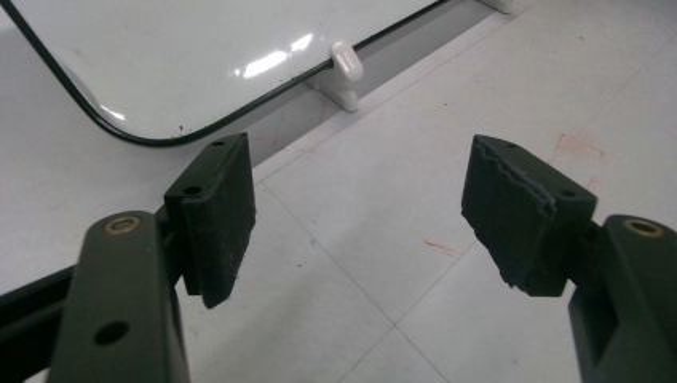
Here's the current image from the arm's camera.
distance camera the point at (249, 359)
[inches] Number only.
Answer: 5.1
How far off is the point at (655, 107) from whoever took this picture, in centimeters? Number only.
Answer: 22.0
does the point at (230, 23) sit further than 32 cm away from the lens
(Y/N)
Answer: N.
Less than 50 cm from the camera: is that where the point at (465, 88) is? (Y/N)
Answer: Y.
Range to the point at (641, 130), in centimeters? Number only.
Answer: 20.9
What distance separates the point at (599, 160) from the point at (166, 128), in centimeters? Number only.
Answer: 22.5
